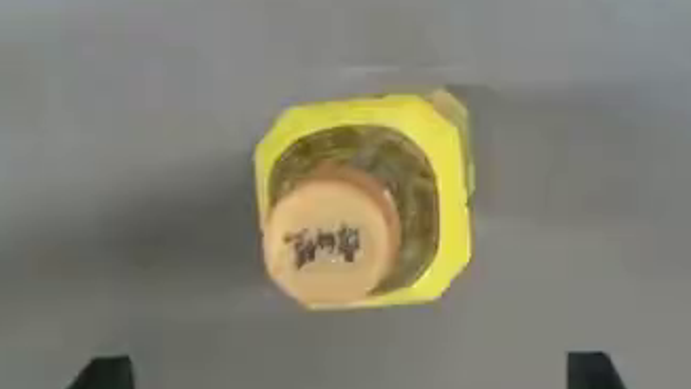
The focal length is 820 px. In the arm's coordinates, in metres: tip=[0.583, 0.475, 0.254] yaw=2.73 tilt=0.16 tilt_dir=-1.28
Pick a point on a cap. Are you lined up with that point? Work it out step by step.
Cap: pixel (332, 237)
Where the gripper would land: (389, 300)
Error right in the image ≈ -0.010 m
Error up in the image ≈ 0.020 m
Image right, in the arm's axes = (cos(yaw), sin(yaw)) = (cos(2.73), sin(2.73)) = (-0.916, 0.400)
Image up, in the arm's axes = (-sin(yaw), cos(yaw)) = (-0.400, -0.916)
Move = error right · image right + error up · image up = -0.010 · (-0.916, 0.400) + 0.020 · (-0.400, -0.916) = (0.001, -0.022) m
New position = tip + move = (0.583, 0.475) + (0.001, -0.022) = (0.584, 0.453) m
Length of the move = √(0.001² + (-0.022)²) = 0.022 m
Lined up (within 0.02 m)? 0.022 ≥ 0.02, so no
